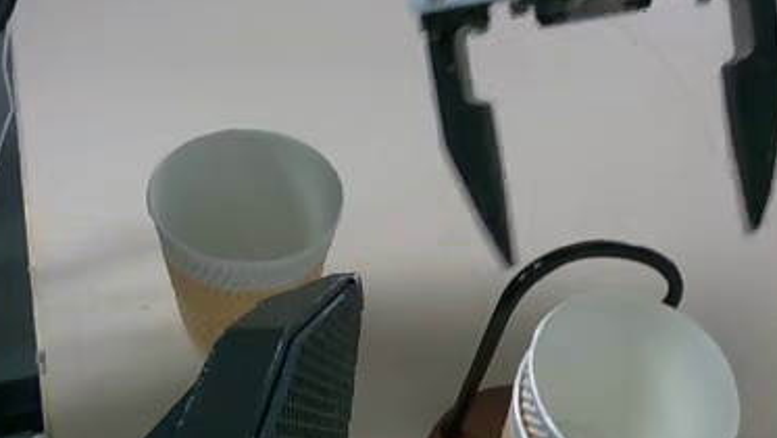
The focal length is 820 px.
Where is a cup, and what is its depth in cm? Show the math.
Pixel: (242, 201)
Edges: (168, 266), (325, 160)
Apparent span = sqrt((325 - 168)^2 + (266 - 160)^2) = 189 px
Physical span ≈ 7.5 cm
Depth = focal length * physical span / apparent span = 820 * 7.5 / 189 = 32.5 cm
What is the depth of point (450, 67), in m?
0.242
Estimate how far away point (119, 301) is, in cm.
37.3
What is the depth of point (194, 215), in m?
0.341
